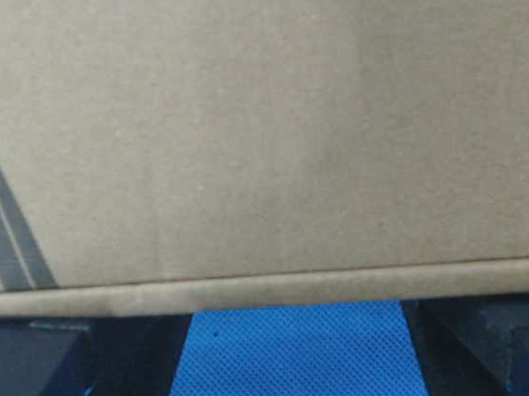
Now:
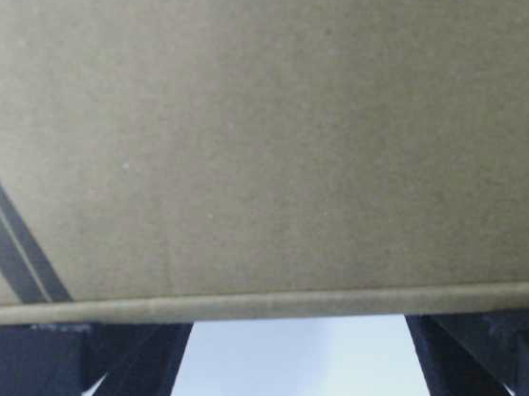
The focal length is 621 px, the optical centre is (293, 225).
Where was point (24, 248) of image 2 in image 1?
moved
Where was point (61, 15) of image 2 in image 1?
out of view
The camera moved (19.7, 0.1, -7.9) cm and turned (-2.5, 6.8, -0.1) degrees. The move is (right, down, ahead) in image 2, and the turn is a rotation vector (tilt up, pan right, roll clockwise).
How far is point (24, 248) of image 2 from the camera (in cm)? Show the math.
In image 1: it moved, so can't triangulate
Estimated depth ~ 9.2 cm
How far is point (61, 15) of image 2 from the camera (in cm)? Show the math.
In image 1: out of view, so can't triangulate
Estimated depth ~ 7.5 cm
